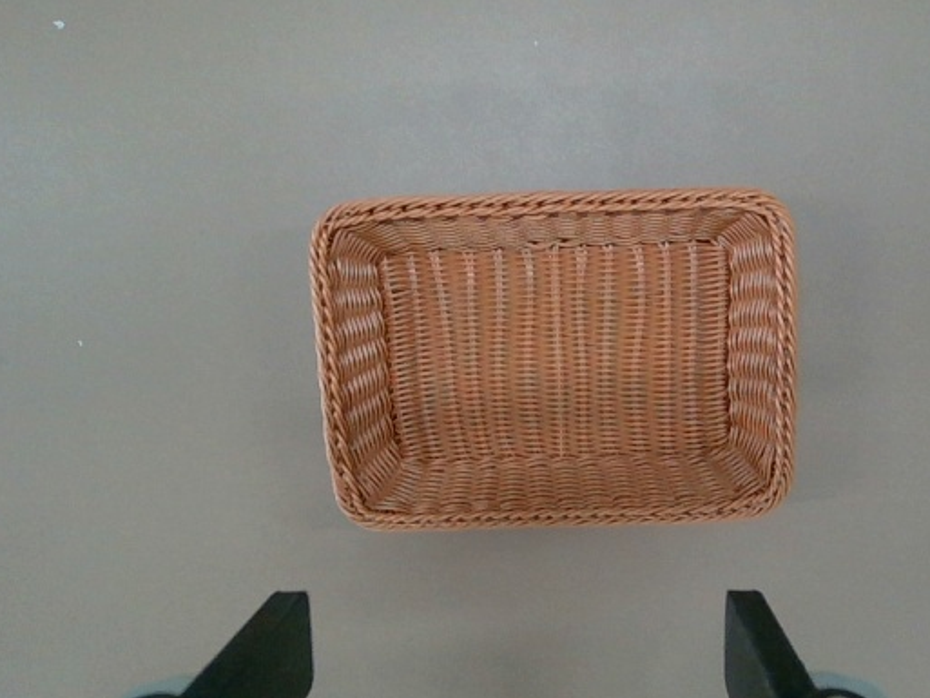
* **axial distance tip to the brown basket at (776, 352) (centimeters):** 35
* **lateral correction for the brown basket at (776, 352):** right
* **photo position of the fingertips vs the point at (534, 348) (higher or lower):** lower
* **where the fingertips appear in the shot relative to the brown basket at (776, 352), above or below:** below
